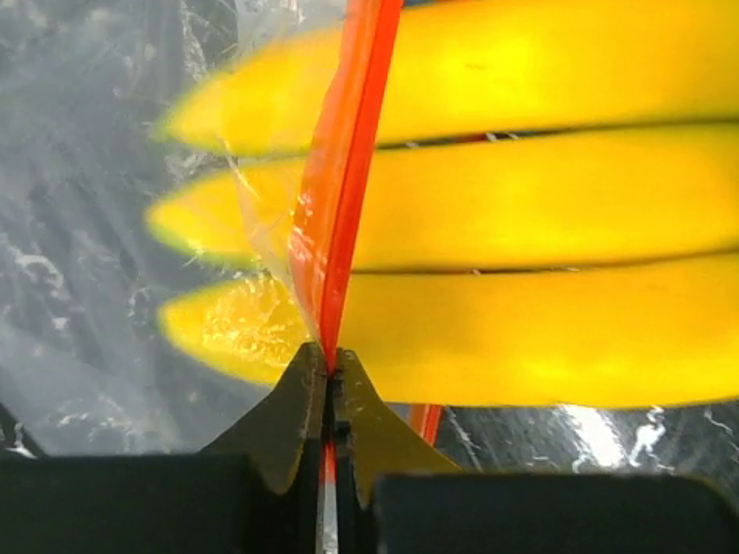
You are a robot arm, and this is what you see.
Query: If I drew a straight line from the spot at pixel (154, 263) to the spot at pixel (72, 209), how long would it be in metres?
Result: 0.055 metres
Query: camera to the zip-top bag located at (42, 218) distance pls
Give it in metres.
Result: 0.312 metres
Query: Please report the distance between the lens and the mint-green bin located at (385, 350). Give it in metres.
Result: I can't see the mint-green bin here.
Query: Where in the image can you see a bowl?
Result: The camera can't see the bowl from here.
